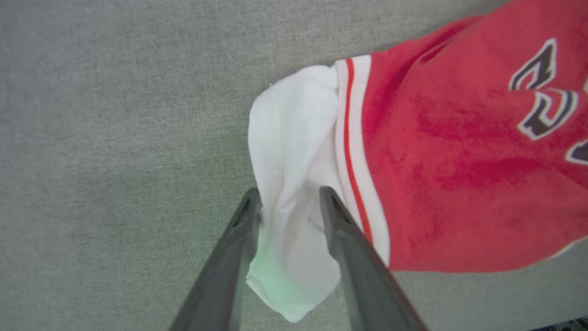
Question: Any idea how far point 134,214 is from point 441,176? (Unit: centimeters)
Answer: 18.3 centimeters

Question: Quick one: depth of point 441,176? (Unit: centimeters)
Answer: 13.3 centimeters

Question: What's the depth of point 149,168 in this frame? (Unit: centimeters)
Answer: 12.9 centimeters

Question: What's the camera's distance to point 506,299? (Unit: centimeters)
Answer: 14.4 centimeters

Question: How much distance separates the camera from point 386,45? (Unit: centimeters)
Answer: 12.9 centimeters

